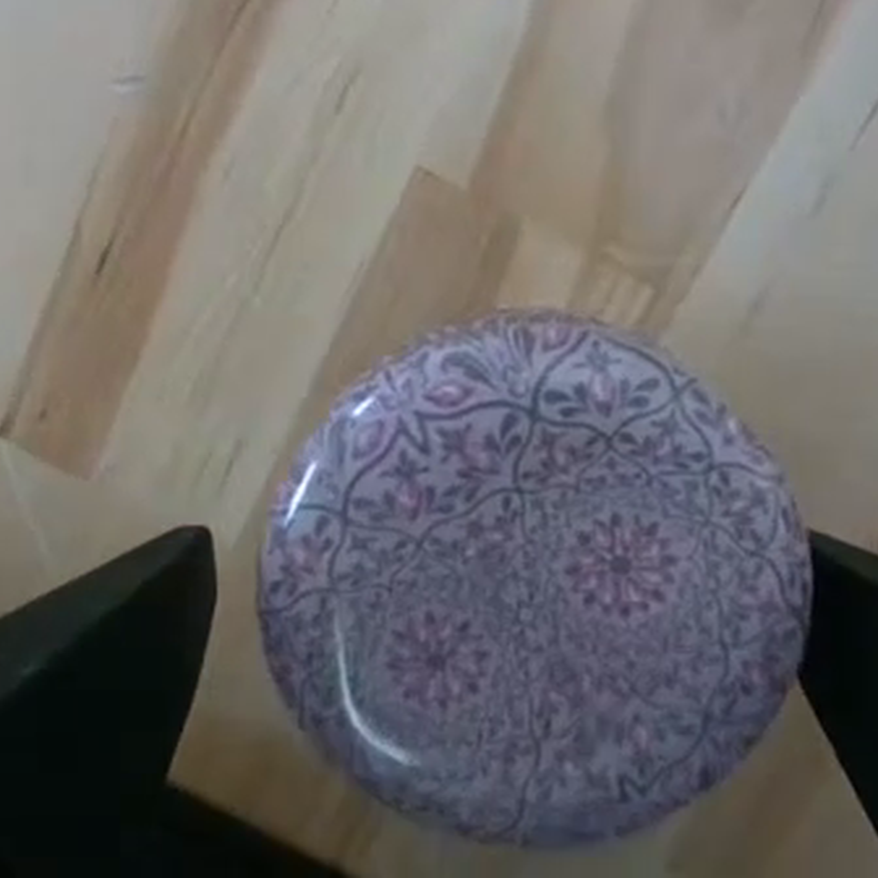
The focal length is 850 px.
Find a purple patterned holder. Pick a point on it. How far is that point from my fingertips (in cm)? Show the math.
Where the fingertips would meet: at (498, 565), depth ≈ 11.0 cm
Purple patterned holder: at (536, 573), depth ≈ 9.0 cm
Forward = object depth − fingertip depth = 9.0 − 11.0 = -2.0 cm
Right of the fingertips ≈ 0.2 cm
Down from the fingertips ≈ -0.2 cm
Total distance = √(forward² + right² + down²) = √((-2.0)² + 0.2² + (-0.2)²) = 2.0 cm
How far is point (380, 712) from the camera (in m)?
0.092
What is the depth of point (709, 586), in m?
0.091
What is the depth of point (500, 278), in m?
0.126
